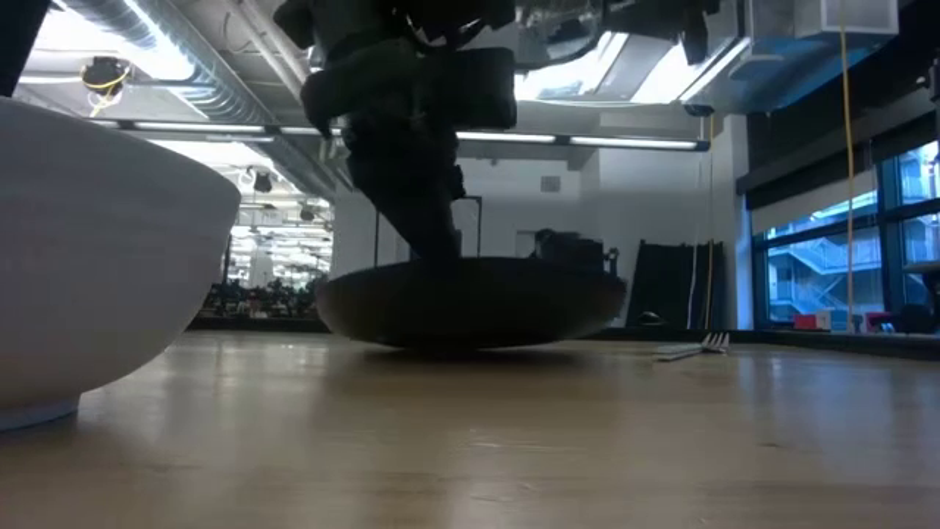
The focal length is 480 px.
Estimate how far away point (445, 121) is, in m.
0.312
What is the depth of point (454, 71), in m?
0.282
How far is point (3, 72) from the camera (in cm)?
38.1
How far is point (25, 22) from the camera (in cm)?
38.4
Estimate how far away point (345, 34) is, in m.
0.289
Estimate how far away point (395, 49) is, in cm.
21.0
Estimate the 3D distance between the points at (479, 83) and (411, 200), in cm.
7.9
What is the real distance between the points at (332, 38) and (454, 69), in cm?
7.9
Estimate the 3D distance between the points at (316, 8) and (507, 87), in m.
0.133
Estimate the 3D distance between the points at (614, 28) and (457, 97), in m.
0.273
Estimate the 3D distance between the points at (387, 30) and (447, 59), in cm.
4.5
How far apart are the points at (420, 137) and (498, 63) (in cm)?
6.7
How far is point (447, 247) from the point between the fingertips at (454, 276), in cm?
1.9
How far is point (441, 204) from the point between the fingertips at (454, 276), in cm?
4.3
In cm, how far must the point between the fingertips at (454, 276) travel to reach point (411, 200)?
5.1
